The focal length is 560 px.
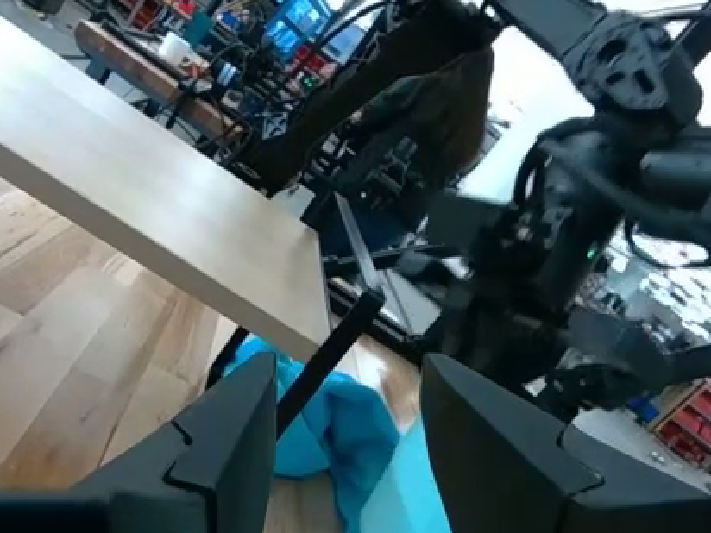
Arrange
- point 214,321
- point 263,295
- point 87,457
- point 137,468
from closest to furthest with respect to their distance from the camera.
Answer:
point 137,468 → point 263,295 → point 87,457 → point 214,321

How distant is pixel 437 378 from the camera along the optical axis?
0.096m

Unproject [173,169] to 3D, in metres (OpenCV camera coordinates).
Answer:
(-0.105, -0.055, 0.315)

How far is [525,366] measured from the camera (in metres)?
0.369

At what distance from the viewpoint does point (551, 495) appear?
6.3 cm

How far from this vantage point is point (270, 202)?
399mm

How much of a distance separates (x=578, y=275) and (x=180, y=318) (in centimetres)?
31.8

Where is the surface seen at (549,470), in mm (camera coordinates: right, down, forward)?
(22, 23, 65)

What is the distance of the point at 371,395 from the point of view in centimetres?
43.8

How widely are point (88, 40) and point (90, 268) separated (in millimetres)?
1368

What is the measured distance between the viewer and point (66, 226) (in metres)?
0.472

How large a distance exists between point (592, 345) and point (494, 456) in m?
0.293

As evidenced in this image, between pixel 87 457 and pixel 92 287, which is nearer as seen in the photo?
pixel 87 457

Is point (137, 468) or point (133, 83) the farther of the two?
point (133, 83)

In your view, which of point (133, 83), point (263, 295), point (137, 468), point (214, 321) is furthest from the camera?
point (133, 83)

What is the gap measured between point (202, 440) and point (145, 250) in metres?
0.165

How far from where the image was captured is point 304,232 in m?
0.386

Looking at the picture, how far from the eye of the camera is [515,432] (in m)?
0.074

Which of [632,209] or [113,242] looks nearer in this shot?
[113,242]

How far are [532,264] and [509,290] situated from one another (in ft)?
0.072

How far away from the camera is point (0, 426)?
0.263 m

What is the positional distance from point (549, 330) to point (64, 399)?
29.5 centimetres

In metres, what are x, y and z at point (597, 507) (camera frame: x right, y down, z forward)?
(0.024, 0.024, 0.057)
